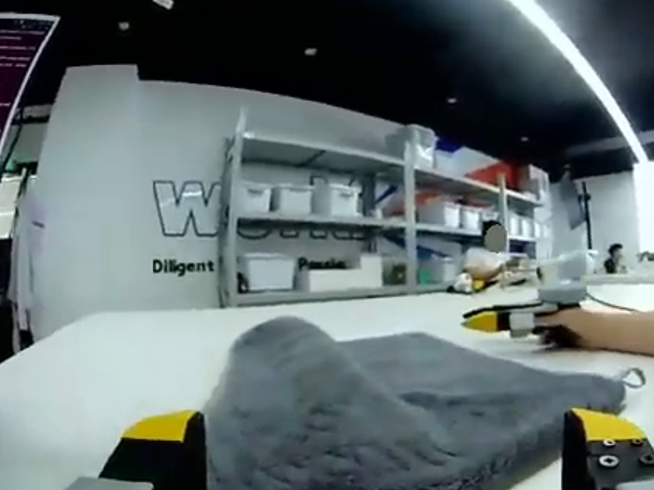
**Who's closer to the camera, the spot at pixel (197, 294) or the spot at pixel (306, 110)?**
The spot at pixel (197, 294).

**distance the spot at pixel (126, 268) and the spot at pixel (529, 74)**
4.07 metres.

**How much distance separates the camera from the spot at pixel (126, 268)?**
2.27 metres.

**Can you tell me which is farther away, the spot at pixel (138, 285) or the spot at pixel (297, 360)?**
The spot at pixel (138, 285).

